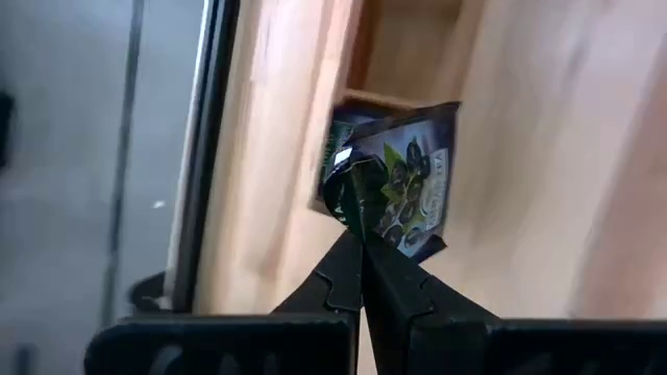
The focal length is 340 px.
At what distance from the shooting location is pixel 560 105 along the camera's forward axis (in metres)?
0.221

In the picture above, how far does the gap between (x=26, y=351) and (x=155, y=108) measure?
1790 mm

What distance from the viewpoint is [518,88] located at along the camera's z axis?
0.754 feet

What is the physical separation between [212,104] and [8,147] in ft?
7.845

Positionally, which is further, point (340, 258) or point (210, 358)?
point (340, 258)

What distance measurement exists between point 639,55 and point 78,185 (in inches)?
84.41

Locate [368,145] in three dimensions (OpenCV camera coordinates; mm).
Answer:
(10, -14, 102)

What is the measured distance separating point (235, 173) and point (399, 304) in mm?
292

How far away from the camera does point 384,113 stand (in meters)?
0.220

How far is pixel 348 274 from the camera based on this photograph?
74 mm

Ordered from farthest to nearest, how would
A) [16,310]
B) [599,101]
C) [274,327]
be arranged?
[16,310]
[599,101]
[274,327]

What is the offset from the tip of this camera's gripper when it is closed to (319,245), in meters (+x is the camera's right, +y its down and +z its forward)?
(-0.025, 0.029, 0.193)

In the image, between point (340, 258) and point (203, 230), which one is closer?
point (340, 258)

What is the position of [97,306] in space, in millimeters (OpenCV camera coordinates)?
(-1235, 598, 1725)

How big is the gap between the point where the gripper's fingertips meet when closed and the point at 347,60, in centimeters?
16.2

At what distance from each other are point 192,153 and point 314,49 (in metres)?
0.155

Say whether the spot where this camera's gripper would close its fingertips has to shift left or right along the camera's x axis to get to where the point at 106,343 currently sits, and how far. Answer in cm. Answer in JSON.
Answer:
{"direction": "left", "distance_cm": 3.3}

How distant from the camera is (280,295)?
12.76 inches

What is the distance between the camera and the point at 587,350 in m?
0.036

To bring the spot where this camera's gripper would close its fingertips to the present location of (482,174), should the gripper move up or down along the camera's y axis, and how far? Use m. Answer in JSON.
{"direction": "up", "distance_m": 0.031}

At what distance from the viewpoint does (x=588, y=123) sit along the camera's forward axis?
21.6 centimetres

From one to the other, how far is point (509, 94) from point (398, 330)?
21.9cm

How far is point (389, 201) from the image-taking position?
0.361 ft

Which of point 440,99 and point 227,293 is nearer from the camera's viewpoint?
point 440,99

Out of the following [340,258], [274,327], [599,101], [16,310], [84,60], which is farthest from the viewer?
[16,310]

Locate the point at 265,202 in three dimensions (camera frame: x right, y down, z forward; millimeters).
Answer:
(-68, 11, 321)

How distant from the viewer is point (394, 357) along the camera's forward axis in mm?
70
